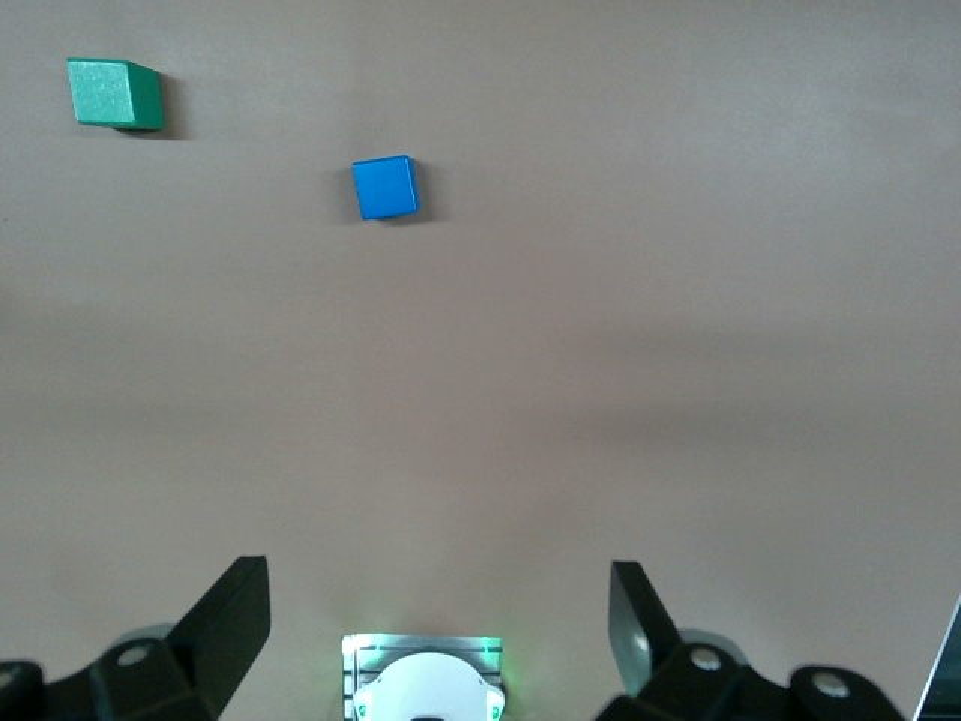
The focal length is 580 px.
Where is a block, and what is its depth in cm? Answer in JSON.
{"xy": [114, 93], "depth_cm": 47.6}
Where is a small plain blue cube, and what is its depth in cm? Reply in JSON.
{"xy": [385, 181], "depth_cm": 50.7}
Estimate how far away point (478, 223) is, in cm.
56.6
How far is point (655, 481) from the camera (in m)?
0.66
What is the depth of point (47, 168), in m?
0.54
